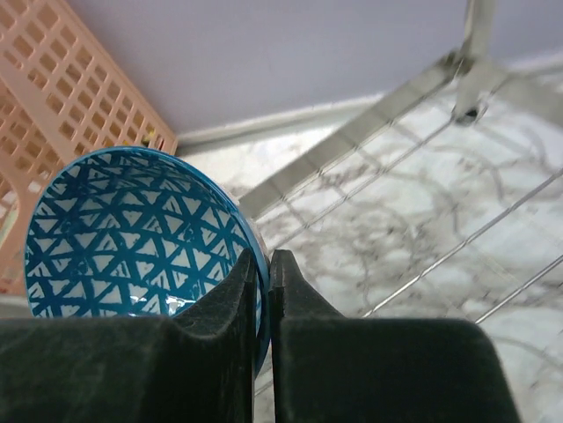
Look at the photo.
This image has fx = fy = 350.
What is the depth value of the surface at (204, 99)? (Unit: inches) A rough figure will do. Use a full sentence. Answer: The surface at (204, 99) lies at roughly 17 inches from the camera.
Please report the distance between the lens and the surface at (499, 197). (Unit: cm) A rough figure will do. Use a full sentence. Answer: From where the picture was taken, the surface at (499, 197) is about 28 centimetres away.
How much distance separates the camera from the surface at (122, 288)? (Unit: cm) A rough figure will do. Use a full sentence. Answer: From the lens, the surface at (122, 288) is about 18 centimetres away.
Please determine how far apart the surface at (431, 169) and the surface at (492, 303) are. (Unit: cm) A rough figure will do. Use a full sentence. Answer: The straight-line distance between the surface at (431, 169) and the surface at (492, 303) is 13 centimetres.
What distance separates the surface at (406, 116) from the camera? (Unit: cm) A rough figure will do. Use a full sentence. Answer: The camera is separated from the surface at (406, 116) by 36 centimetres.
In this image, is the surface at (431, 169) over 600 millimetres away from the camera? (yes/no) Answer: no
